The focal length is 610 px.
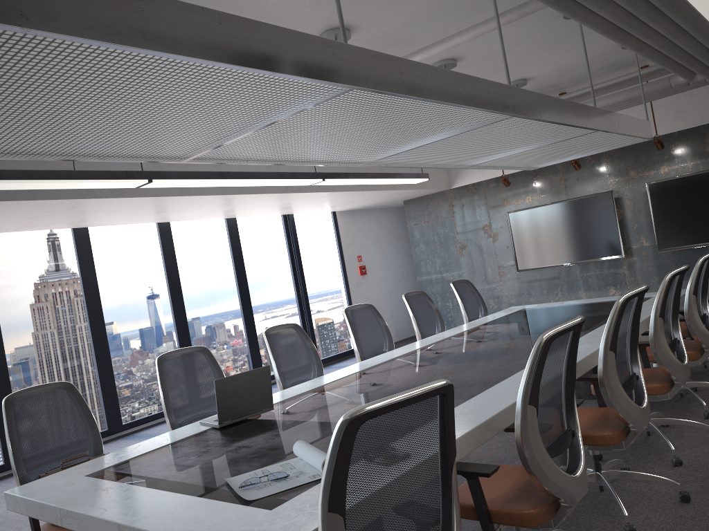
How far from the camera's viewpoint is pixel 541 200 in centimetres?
930

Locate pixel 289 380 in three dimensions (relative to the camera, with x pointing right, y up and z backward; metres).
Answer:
(-0.50, -0.89, -4.73)

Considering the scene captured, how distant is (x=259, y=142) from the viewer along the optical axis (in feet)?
11.5

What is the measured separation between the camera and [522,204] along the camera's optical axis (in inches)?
374

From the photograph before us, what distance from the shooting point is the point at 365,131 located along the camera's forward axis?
372 cm

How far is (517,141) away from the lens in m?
5.11

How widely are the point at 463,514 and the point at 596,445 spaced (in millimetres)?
981

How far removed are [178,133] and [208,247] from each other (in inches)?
233

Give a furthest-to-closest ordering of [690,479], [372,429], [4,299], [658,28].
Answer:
[4,299] > [658,28] > [690,479] > [372,429]

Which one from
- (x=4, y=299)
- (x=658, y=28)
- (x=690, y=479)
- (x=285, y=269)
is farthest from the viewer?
(x=285, y=269)

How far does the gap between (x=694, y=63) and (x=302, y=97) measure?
14.8ft

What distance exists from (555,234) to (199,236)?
5.19 m

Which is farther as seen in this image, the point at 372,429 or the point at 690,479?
the point at 690,479

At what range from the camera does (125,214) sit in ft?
22.3

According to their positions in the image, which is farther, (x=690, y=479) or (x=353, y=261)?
(x=353, y=261)

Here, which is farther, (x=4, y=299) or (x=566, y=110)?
(x=4, y=299)

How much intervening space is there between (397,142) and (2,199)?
324 centimetres

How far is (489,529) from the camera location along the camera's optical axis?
2438mm

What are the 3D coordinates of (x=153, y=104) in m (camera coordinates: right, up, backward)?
(-0.82, 0.66, -2.51)

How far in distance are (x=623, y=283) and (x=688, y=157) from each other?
187 centimetres

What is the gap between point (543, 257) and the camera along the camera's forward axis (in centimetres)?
925

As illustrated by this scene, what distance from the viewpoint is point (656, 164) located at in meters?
8.23

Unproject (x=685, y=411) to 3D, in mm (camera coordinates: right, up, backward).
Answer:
(2507, -1108, -4647)
